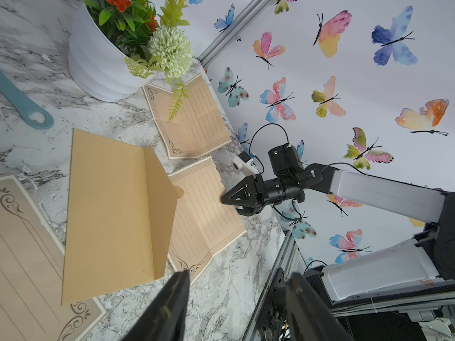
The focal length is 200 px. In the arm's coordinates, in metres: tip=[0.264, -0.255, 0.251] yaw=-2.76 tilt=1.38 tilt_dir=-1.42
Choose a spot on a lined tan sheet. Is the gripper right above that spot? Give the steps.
Lined tan sheet: pixel (207, 224)
Going straight down, the gripper lands at: (54, 337)
Gap right in the image ≈ 0.168 m
Gap up in the image ≈ 0.189 m
Image right, in the arm's axes = (cos(yaw), sin(yaw)) = (cos(-2.76), sin(-2.76)) = (-0.928, -0.372)
Image up, in the arm's axes = (-sin(yaw), cos(yaw)) = (0.372, -0.928)
Move = gap right × image right + gap up × image up = 0.168 × (-0.928, -0.372) + 0.189 × (0.372, -0.928) = (-0.086, -0.238) m
Target = tip + move = (0.264, -0.255) + (-0.086, -0.238) = (0.178, -0.493) m
Distance to move = √((-0.086)² + (-0.238)²) = 0.253 m
Lined up (within 0.02 m)? 0.253 ≥ 0.02, so no
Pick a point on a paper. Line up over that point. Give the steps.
Paper: pixel (4, 245)
Going straight down, the gripper lands at: (54, 337)
Gap right in the image ≈ -0.080 m
Gap up in the image ≈ 0.060 m
Image right, in the arm's axes = (cos(yaw), sin(yaw)) = (cos(-2.76), sin(-2.76)) = (-0.928, -0.372)
Image up, in the arm's axes = (-sin(yaw), cos(yaw)) = (0.372, -0.928)
Move = gap right × image right + gap up × image up = -0.080 × (-0.928, -0.372) + 0.060 × (0.372, -0.928) = (0.097, -0.026) m
Target = tip + move = (0.264, -0.255) + (0.097, -0.026) = (0.361, -0.281) m
Distance to move = √(0.097² + (-0.026)²) = 0.100 m
Already lined up (within 0.02 m)? 0.100 ≥ 0.02, so no
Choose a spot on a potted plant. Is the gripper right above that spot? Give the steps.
Potted plant: pixel (107, 51)
Going straight down, the gripper lands at: (54, 337)
Gap right in the image ≈ -0.128 m (measured parallel to the ground, though from here the point appears right of the landing spot)
Gap up in the image ≈ 0.266 m
Image right, in the arm's axes = (cos(yaw), sin(yaw)) = (cos(-2.76), sin(-2.76)) = (-0.928, -0.372)
Image up, in the arm's axes = (-sin(yaw), cos(yaw)) = (0.372, -0.928)
Move = gap right × image right + gap up × image up = -0.128 × (-0.928, -0.372) + 0.266 × (0.372, -0.928) = (0.218, -0.199) m
Target = tip + move = (0.264, -0.255) + (0.218, -0.199) = (0.482, -0.454) m
Distance to move = √(0.218² + (-0.199)²) = 0.295 m
Lined up (within 0.02 m)? 0.295 ≥ 0.02, so no
